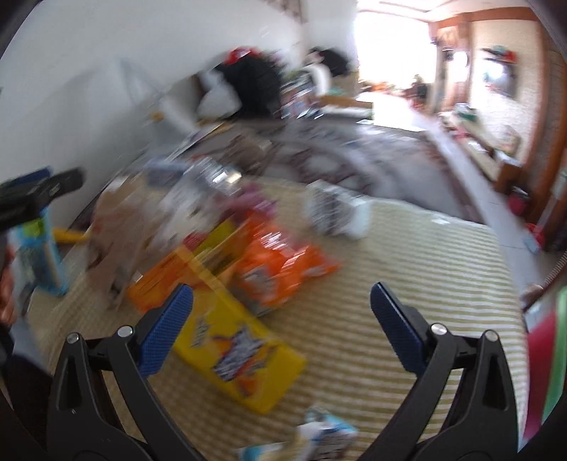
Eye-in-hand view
### Given the point at <337, 47> and the point at <169, 143>, return the one farther from the camera. Tell me briefly.
Probably the point at <337, 47>.

### How far does the point at <342, 61> lie from the point of view of this shot? Tell me briefly.
Somewhere near 101 inches.

### What's the depth of the point at <333, 215> in this frame? Tell me briefly.
About 10 inches.

### Depth reading at the point at <312, 334>? Answer in a sentence.
The depth is 7 inches.

### depth of the point at <420, 359>
Answer in a sentence.
I'd say 2 inches.

